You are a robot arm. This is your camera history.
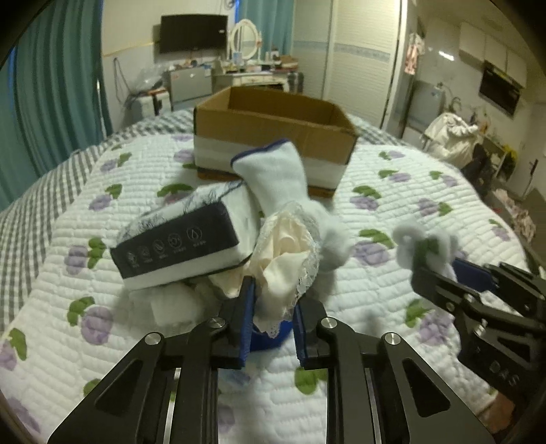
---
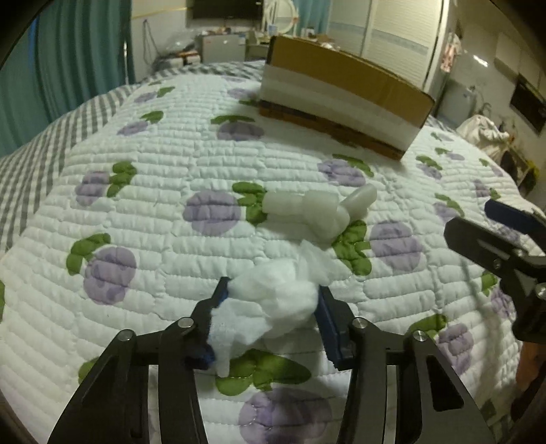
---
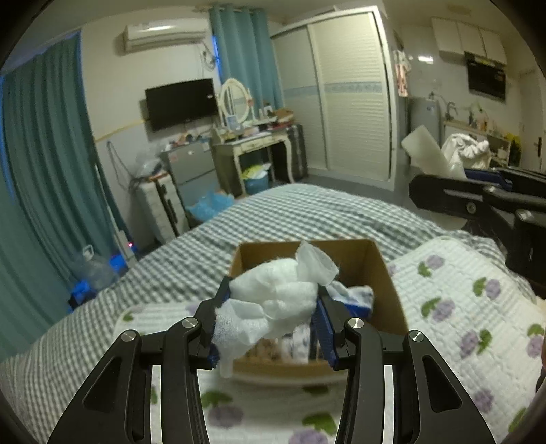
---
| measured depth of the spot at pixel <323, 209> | 55.3 centimeters |
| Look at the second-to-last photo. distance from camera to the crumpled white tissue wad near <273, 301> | 9.4 centimeters |
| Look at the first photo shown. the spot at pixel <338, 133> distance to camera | 23.3 centimeters |
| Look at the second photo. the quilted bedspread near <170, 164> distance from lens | 17.4 centimeters |
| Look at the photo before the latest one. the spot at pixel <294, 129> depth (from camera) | 23.4 centimeters |
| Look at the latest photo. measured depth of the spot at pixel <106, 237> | 155.7 centimeters |
